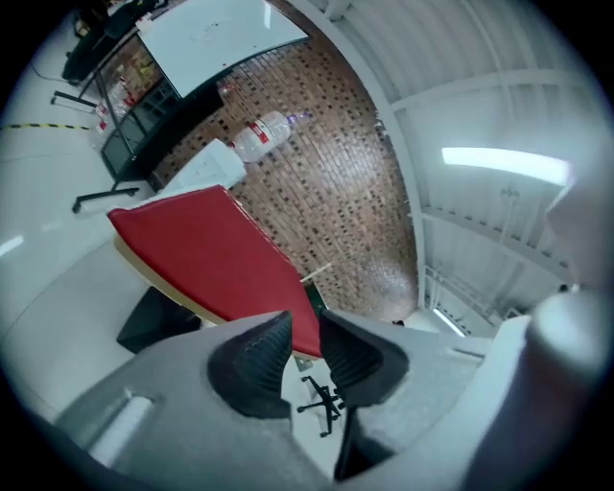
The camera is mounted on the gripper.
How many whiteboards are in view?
There is one whiteboard in view.
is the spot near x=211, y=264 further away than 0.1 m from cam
yes
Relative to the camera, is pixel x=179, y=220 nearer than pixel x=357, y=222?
yes
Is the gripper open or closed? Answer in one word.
Open
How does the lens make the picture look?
Strongly curved, with dark corners, like a fisheye view.
